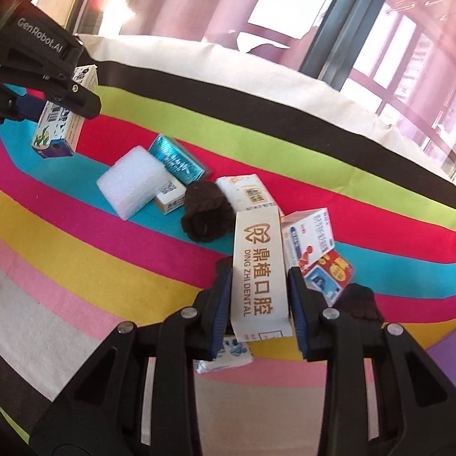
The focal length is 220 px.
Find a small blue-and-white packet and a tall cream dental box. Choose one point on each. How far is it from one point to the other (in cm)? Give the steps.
Small blue-and-white packet: pixel (225, 358), depth ≈ 10.8 cm
Tall cream dental box: pixel (260, 270), depth ≈ 10.9 cm
Offset across the image ≈ 6.0 cm
Depth offset = 10.9 − 10.8 = 0.1 cm
Distance = √(offset across the image² + depth offset²) = √(6.0² + 0.1²) = 6.0 cm
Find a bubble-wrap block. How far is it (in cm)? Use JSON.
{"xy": [132, 181], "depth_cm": 16.7}
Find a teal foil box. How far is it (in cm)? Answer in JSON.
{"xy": [175, 160], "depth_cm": 21.0}
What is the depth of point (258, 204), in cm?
21.4
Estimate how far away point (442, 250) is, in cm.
28.1
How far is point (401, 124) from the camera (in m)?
0.327
